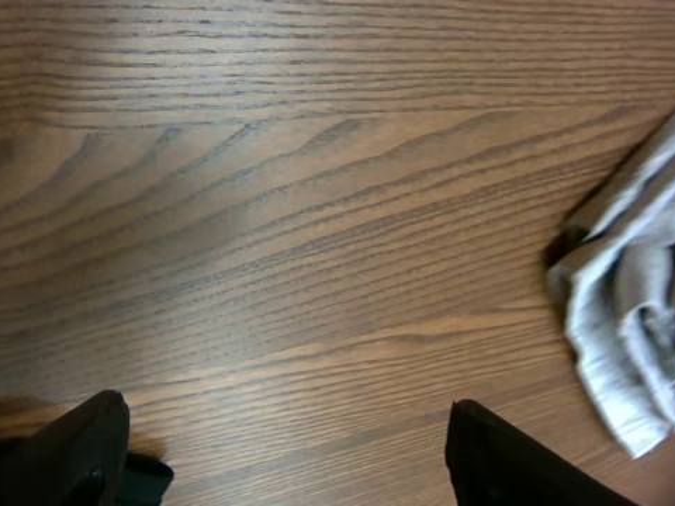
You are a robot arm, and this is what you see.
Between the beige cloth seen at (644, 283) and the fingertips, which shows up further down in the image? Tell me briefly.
In the image, the fingertips appear further down.
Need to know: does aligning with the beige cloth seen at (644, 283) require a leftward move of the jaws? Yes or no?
no
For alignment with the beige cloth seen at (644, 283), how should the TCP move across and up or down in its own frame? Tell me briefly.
Move 23.5 cm to the right and 7.7 cm down.
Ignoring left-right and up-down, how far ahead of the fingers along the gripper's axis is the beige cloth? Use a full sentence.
The gripper's remaining advance to be level with the beige cloth is 19.2 cm.
